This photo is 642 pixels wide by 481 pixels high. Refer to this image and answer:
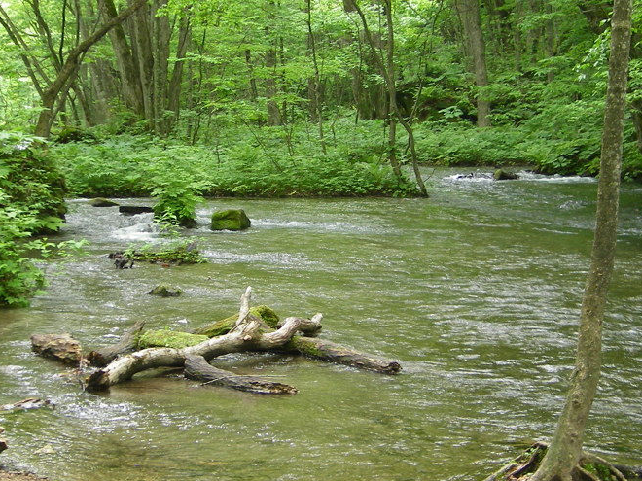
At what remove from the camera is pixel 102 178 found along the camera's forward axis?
19.6 m

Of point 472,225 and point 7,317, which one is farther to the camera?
point 472,225

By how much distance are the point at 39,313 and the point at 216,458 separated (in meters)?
4.31

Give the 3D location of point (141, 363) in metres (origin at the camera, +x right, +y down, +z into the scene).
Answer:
(-1.56, 1.07, 6.30)

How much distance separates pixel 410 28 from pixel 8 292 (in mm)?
19824

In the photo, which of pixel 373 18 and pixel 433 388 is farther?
pixel 373 18

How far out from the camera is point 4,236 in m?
8.47

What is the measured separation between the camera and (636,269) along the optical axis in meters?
11.1

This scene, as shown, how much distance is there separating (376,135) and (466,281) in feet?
49.2

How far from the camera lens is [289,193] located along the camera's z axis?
20.1m

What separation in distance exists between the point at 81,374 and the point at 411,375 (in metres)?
2.88

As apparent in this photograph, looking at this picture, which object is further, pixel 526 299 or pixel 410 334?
pixel 526 299

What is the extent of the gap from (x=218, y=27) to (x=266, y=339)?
20.6 meters

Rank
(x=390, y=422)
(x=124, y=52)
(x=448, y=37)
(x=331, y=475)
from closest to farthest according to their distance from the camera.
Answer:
1. (x=331, y=475)
2. (x=390, y=422)
3. (x=124, y=52)
4. (x=448, y=37)

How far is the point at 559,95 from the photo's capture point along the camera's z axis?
2725cm

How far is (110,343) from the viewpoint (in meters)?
7.16

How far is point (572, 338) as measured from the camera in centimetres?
779

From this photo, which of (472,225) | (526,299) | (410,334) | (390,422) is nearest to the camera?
(390,422)

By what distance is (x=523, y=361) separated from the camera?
7.06m

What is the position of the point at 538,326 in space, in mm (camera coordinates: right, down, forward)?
(2366, 938, 8214)

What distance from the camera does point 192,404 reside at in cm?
582

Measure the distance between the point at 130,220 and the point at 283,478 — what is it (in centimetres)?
1160

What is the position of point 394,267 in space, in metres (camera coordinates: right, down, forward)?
(1.10, 0.41, 11.20)
